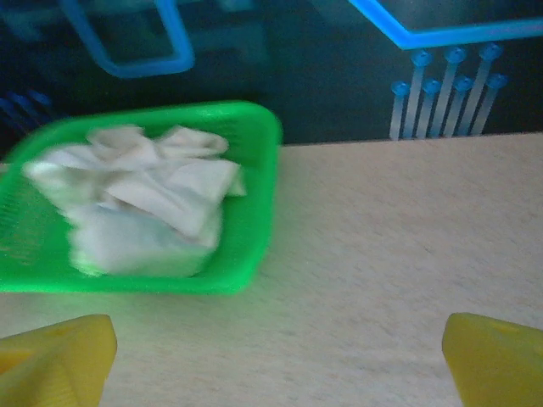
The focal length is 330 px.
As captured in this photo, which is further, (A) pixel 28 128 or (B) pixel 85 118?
(A) pixel 28 128

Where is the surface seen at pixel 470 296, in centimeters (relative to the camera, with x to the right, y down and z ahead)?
(20.0, 9.1, 33.4)

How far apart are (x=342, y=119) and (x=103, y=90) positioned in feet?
1.136

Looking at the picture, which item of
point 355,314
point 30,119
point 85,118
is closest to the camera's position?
point 355,314

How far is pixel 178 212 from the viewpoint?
396 millimetres

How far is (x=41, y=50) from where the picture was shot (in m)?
0.434

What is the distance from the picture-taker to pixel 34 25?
407mm

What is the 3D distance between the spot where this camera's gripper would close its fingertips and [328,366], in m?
0.262

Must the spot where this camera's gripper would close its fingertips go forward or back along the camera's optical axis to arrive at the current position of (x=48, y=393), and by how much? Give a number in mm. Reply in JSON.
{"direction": "back", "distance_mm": 25}

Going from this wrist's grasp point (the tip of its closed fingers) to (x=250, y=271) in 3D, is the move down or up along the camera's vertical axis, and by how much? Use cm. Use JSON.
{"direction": "down", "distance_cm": 2.5}

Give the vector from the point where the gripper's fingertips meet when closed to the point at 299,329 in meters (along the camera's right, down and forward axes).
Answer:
(0.027, 0.093, 0.252)

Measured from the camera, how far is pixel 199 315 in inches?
14.73

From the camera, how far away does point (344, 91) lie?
1.434 feet

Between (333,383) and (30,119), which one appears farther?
(30,119)

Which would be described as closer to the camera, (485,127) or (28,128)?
(485,127)

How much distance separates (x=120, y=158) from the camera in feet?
1.397

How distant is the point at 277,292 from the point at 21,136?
533mm

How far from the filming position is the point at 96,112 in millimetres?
510

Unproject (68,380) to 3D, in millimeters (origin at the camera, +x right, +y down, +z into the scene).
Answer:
(-46, 39, 74)

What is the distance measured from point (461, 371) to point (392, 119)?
17.03 inches

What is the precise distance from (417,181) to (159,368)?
0.376m

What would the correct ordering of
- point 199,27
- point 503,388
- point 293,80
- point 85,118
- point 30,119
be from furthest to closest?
point 30,119, point 85,118, point 293,80, point 199,27, point 503,388

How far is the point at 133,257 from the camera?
0.331 metres

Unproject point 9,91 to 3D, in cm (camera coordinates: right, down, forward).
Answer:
(-39.6, -17.3, 49.5)

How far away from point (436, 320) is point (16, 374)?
1.138 ft

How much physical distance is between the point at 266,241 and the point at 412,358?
0.176m

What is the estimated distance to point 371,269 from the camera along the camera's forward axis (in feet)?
1.211
